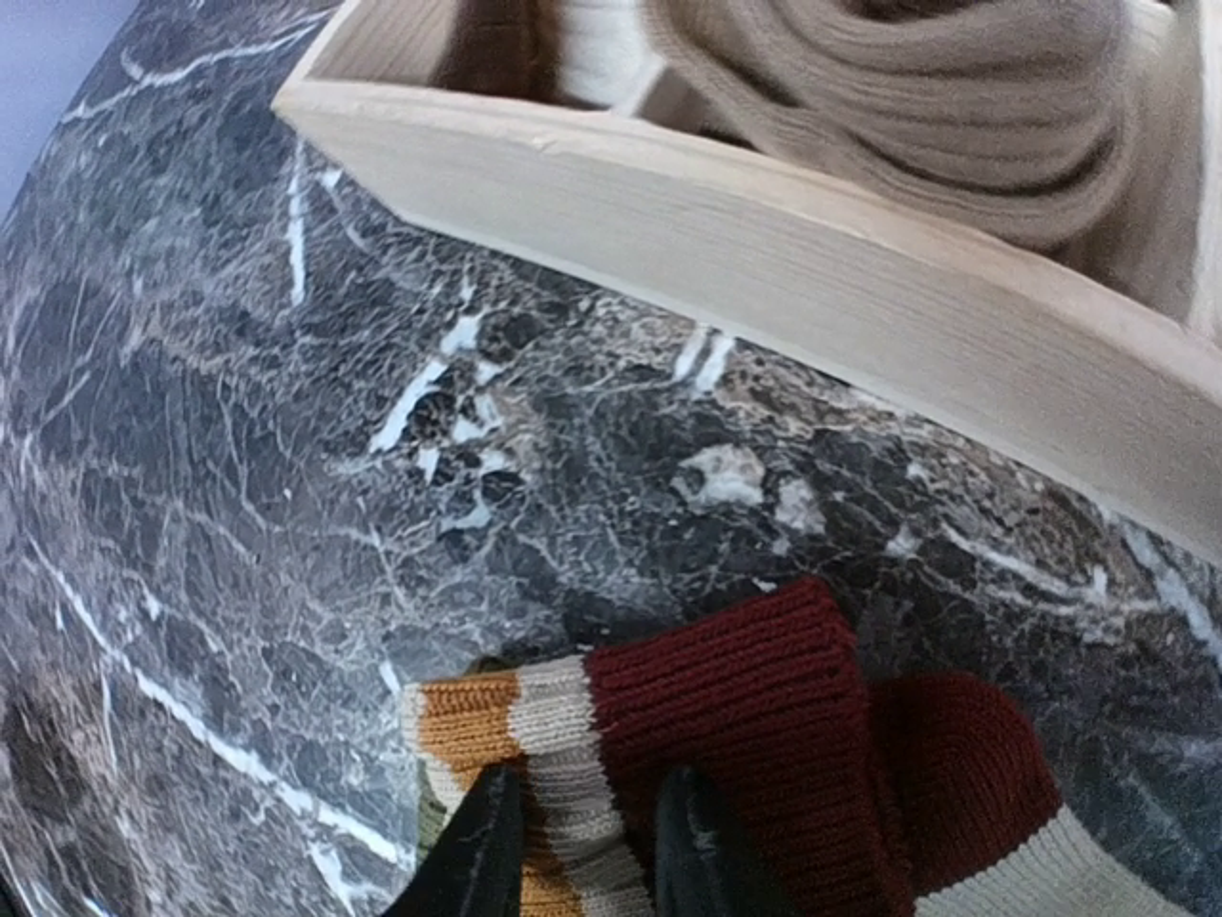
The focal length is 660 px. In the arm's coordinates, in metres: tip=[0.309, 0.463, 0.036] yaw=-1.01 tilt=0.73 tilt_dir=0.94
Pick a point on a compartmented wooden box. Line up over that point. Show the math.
Compartmented wooden box: at (1089, 383)
Going straight down, the gripper lands at: (594, 792)
Gap right in the picture ≈ 0.072 m
Gap up in the picture ≈ 0.053 m
Picture right, in the arm's axes = (cos(yaw), sin(yaw)) = (cos(-1.01), sin(-1.01)) = (0.532, -0.847)
Picture up, in the arm's axes = (-sin(yaw), cos(yaw)) = (0.847, 0.532)
Move = gap right × picture right + gap up × picture up = 0.072 × (0.532, -0.847) + 0.053 × (0.847, 0.532) = (0.083, -0.033) m
New position = tip + move = (0.309, 0.463) + (0.083, -0.033) = (0.392, 0.430) m
Distance to move = √(0.083² + (-0.033)²) = 0.089 m
Lined up before moving (within 0.02 m)? 0.089 ≥ 0.02, so no
